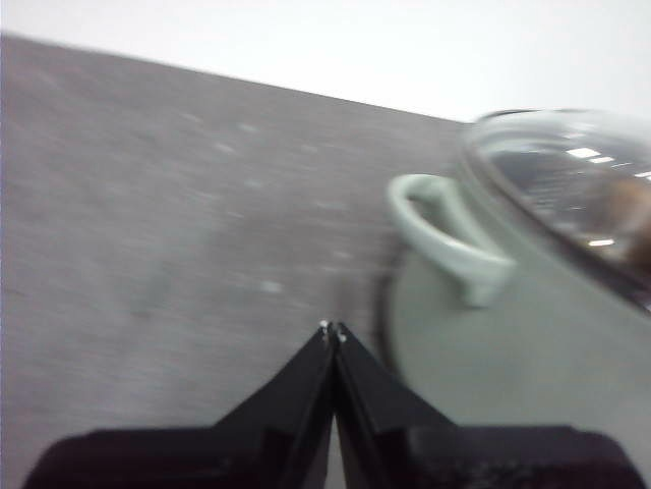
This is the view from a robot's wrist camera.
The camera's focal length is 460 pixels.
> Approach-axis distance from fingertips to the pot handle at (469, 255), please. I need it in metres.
around 0.057 m
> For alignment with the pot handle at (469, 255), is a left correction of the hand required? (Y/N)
N
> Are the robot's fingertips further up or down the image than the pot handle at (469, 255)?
down
